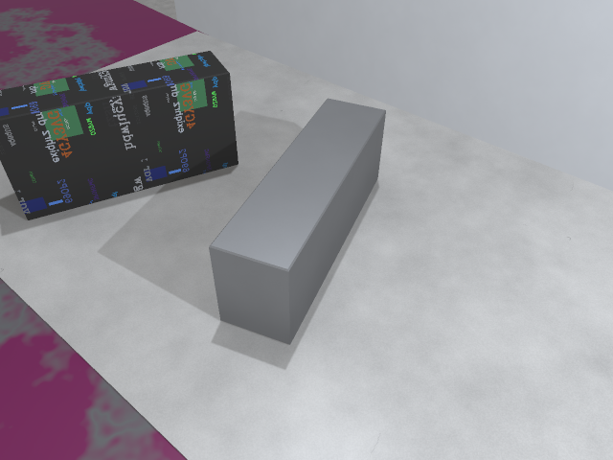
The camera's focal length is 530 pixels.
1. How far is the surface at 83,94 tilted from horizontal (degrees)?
0
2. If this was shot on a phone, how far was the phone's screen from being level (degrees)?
48
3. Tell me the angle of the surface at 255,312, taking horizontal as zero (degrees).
90
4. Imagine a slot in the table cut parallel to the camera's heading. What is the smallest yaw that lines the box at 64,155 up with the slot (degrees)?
63
